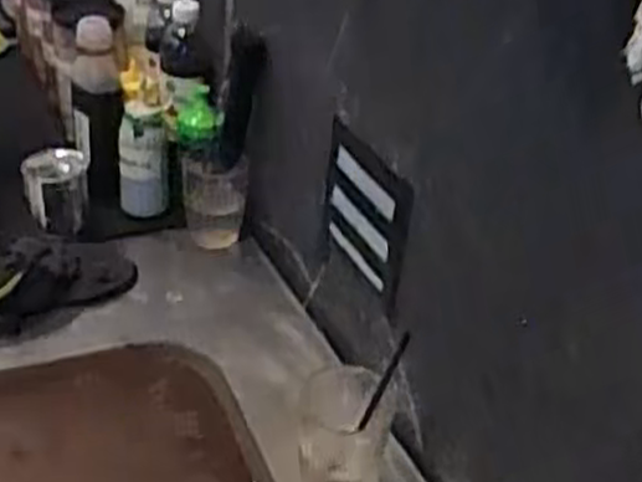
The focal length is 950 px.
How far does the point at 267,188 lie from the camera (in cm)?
110.4

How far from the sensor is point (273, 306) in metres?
1.03

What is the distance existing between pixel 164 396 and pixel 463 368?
29.5 centimetres

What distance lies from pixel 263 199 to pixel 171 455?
1.136ft

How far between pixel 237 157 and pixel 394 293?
0.34m

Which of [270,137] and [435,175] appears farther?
[270,137]

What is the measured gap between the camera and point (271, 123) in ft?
3.56

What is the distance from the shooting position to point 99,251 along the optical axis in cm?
106.0

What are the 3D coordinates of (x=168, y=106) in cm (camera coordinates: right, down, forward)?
(-18.6, -16.5, 116.7)

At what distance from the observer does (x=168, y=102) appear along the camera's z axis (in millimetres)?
1169

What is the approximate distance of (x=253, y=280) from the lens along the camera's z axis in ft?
3.56

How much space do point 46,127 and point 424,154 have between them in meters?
0.77

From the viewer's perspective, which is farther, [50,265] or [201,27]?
[201,27]

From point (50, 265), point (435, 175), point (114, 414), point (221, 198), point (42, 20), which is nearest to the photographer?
point (435, 175)

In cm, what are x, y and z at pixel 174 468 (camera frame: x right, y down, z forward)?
(-13.2, 20.6, 86.4)

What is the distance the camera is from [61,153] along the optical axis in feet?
3.62

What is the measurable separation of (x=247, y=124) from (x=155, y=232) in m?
0.17

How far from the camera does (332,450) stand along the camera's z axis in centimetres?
78.1

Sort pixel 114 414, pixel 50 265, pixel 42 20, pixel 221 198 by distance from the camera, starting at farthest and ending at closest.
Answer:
pixel 42 20
pixel 221 198
pixel 50 265
pixel 114 414

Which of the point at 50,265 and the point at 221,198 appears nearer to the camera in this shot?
the point at 50,265

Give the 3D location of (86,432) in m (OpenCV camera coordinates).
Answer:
(-0.215, 0.176, 0.882)

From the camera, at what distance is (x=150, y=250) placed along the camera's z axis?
3.719ft
